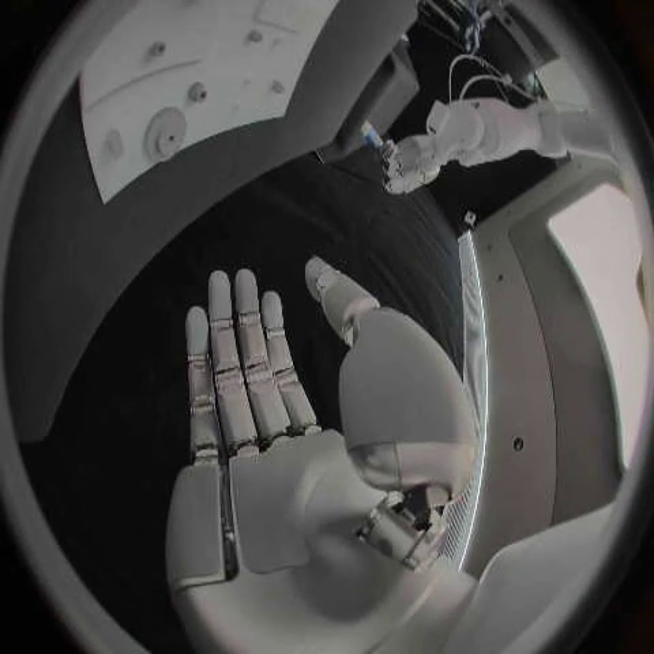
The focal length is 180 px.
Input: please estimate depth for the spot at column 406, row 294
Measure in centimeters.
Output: 87.7 cm
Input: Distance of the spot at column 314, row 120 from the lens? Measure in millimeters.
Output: 428 mm
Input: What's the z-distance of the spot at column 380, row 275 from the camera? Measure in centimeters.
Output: 82.9 cm
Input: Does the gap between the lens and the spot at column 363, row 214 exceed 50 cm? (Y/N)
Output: Y
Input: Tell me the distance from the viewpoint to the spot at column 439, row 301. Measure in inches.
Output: 40.6 in
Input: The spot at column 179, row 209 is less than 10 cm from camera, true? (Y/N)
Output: N
